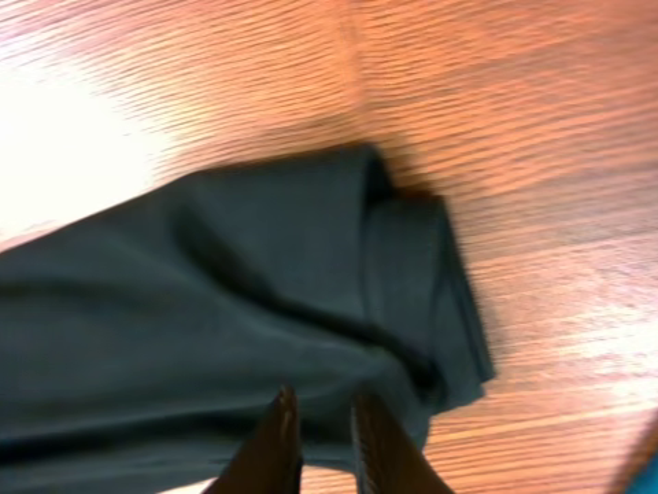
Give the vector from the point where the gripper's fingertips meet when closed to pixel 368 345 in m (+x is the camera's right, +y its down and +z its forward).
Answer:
(0.017, 0.010, 0.109)

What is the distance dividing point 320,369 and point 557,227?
12.4 cm

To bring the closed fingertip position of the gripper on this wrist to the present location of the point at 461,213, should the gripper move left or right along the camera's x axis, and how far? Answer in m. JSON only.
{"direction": "right", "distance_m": 0.055}

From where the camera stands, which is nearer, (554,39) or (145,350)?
(554,39)

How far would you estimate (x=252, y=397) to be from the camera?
0.222 meters

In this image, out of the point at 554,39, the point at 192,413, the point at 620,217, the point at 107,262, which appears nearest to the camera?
the point at 554,39

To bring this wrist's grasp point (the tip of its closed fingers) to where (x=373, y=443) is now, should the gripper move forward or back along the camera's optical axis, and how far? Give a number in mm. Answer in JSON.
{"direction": "back", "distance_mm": 27}

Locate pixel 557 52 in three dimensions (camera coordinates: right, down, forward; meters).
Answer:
(0.085, -0.072, 0.163)

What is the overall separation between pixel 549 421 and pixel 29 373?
0.268m

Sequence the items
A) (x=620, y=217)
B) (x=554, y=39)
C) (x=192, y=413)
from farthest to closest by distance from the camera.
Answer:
(x=192, y=413) > (x=620, y=217) > (x=554, y=39)

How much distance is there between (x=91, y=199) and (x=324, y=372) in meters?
0.133

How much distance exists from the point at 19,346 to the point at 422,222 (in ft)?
0.692

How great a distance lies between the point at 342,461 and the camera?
0.752 feet

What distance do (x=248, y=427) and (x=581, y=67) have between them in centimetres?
21.9

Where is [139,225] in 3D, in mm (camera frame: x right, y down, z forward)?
(-84, -9, 198)

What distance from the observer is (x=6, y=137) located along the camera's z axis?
0.194 meters

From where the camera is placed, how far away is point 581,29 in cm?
15.9

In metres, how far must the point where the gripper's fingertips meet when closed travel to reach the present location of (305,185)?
0.109

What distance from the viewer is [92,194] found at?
199 mm

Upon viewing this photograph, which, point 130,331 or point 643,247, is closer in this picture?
point 643,247

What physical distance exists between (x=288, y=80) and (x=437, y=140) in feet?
0.210

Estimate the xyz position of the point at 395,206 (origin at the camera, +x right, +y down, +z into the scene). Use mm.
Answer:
(28, -17, 185)

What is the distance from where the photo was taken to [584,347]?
0.669 ft

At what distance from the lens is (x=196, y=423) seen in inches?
9.13

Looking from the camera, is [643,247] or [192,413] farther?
[192,413]

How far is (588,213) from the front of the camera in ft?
0.598

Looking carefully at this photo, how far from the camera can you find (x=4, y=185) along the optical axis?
0.202 m
